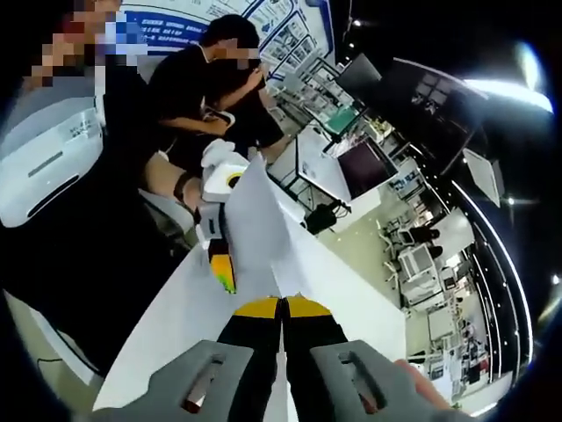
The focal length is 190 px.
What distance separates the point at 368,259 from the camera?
2734 millimetres

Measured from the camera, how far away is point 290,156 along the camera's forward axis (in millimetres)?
1852

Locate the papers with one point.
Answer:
(255, 220)

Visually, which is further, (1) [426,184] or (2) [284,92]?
(1) [426,184]

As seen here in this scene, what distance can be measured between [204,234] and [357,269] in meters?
2.585

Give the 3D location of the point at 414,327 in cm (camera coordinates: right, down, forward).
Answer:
(294.9, 252.5, 269.0)

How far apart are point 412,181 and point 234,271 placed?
5.973 meters

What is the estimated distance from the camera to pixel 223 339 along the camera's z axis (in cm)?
6.5

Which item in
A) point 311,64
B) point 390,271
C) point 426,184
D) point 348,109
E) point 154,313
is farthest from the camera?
point 426,184

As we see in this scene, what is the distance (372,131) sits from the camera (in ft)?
9.347

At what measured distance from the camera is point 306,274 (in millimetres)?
553

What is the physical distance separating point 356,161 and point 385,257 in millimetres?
3246

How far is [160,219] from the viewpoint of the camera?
1.509ft

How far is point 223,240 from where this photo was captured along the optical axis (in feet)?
0.722

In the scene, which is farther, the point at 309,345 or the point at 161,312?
the point at 161,312

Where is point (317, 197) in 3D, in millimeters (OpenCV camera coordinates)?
(449, -201, 2286)

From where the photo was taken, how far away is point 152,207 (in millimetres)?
454

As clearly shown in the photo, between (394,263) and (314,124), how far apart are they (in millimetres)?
3023
